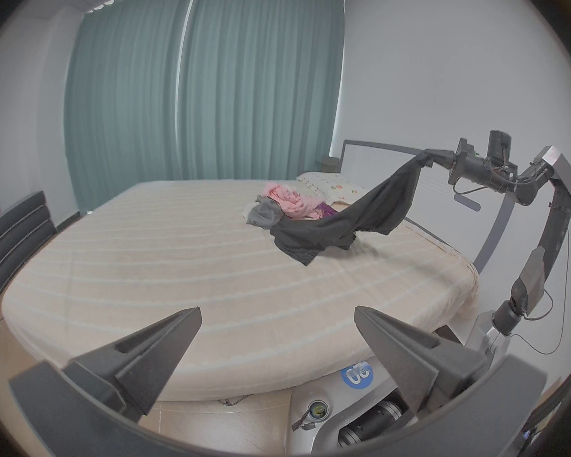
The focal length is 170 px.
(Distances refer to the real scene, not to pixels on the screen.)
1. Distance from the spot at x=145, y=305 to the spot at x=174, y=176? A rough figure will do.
5 feet
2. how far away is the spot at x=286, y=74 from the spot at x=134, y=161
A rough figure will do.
Best guess: 6 feet.
